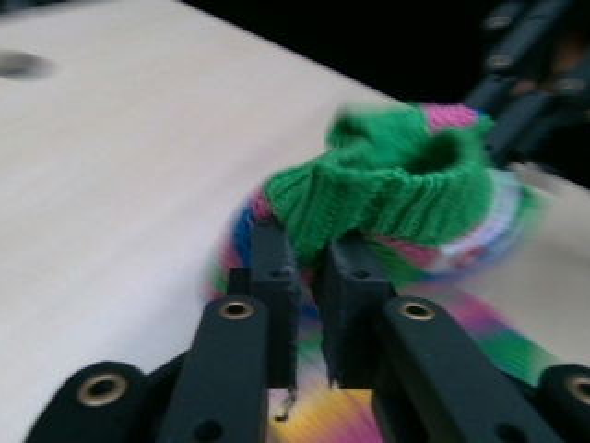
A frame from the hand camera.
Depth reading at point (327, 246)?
9.5cm
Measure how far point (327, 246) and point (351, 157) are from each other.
2.5cm
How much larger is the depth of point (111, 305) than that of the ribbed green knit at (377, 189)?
11.0cm
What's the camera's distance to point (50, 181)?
24.6cm
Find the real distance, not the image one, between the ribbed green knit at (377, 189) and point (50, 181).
23.5cm
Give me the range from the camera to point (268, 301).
8.0cm
